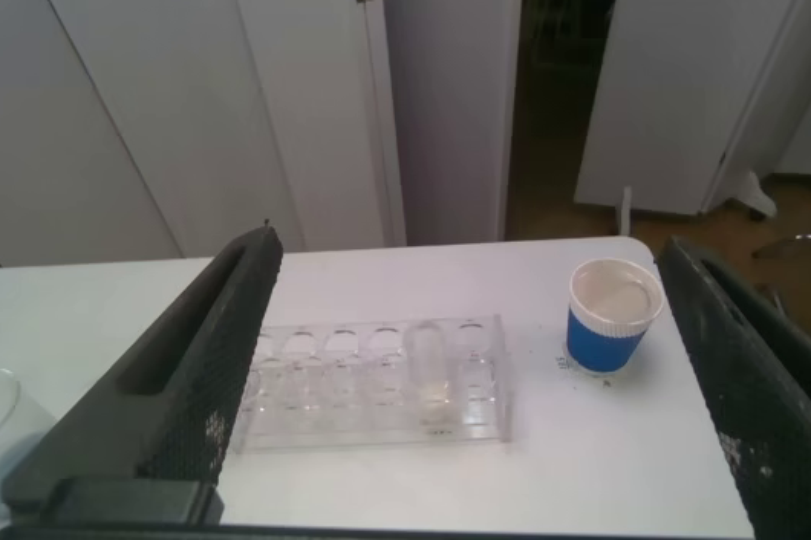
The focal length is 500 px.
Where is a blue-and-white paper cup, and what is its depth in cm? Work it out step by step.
Location: (617, 289)
Edge pixels: (611, 373), (618, 260)
Apparent span = sqrt((618 - 611)^2 + (373 - 260)^2) = 113 px
Physical span: about 10.1 cm
Distance from the camera = focal length * physical span / apparent span = 500 * 10.1 / 113 = 44.7 cm
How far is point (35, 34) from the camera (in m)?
1.067
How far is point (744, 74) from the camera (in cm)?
126.7
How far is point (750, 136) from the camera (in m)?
1.418
